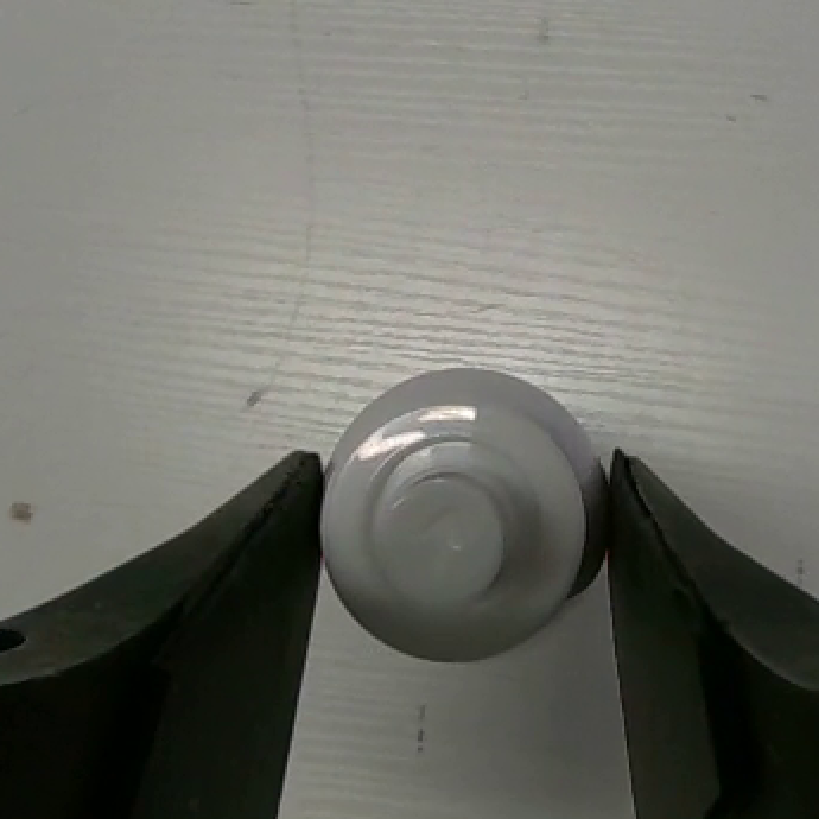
What's the range from the camera to the bottle at pixel x=466, y=480 (cm)?
11.6
Hey, how wide's the bottle at pixel x=466, y=480 (cm)?
3.8
